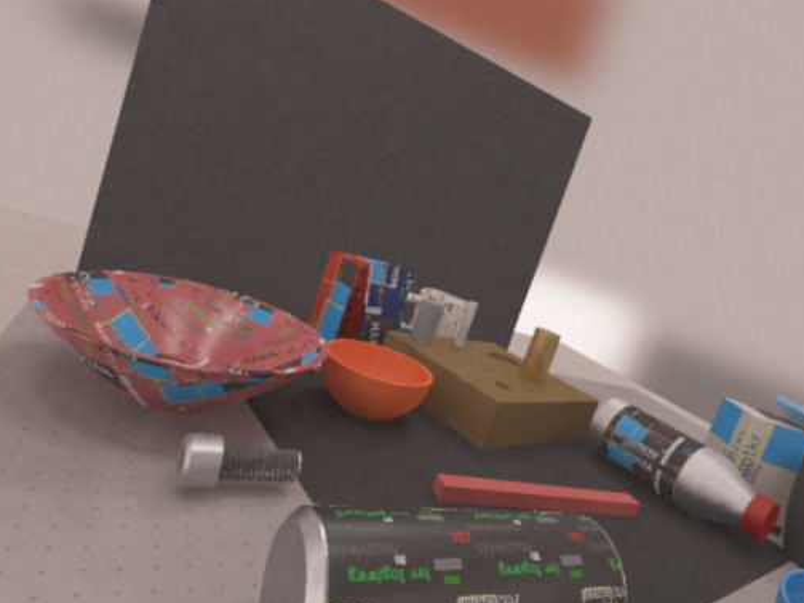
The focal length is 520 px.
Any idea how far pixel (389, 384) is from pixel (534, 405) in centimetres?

14 centimetres

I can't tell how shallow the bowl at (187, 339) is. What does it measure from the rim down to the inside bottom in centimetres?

4 centimetres

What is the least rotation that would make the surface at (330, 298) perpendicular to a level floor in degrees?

0 deg

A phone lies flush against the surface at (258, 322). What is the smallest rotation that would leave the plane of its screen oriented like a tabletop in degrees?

47 deg

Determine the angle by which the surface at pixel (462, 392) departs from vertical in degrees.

1 deg

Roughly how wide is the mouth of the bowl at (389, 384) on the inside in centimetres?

8 centimetres

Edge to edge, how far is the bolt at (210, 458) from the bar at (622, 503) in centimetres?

9 centimetres

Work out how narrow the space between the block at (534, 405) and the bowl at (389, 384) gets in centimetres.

2 centimetres

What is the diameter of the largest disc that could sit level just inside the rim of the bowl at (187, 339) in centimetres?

16 centimetres

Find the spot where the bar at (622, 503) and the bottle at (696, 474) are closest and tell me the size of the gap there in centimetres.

5 centimetres

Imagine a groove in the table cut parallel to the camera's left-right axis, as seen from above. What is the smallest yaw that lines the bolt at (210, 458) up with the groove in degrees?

25 deg

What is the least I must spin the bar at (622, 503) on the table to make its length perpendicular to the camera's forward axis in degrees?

19 deg

